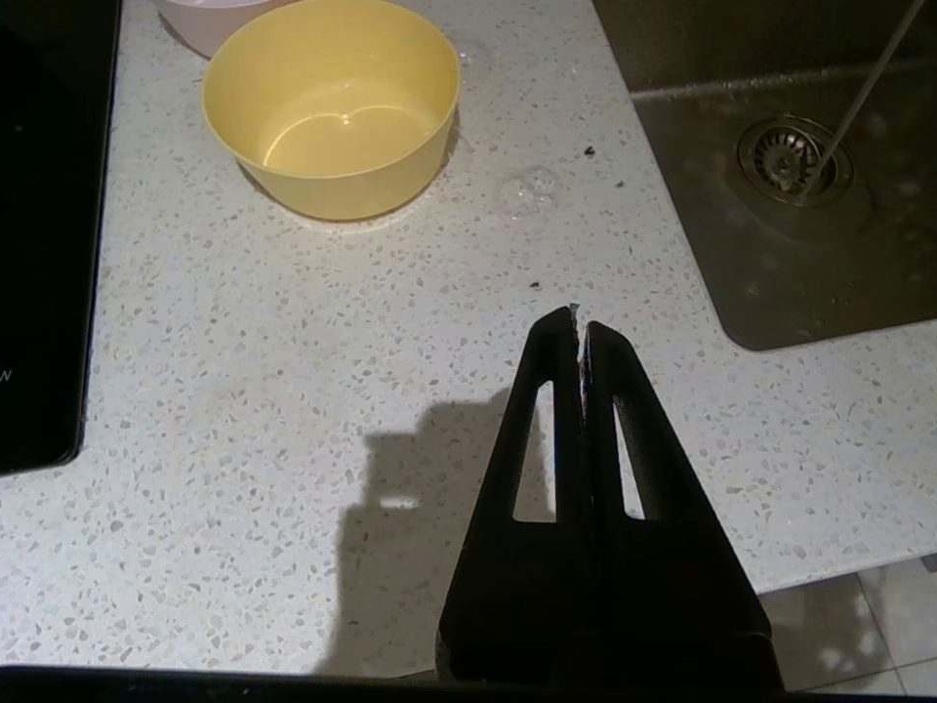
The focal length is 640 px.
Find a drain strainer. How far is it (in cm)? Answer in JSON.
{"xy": [781, 144], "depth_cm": 65.5}
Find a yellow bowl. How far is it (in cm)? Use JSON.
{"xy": [330, 84], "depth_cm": 36.5}
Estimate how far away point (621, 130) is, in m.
0.361
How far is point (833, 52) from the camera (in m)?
0.684
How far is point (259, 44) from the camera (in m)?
0.328
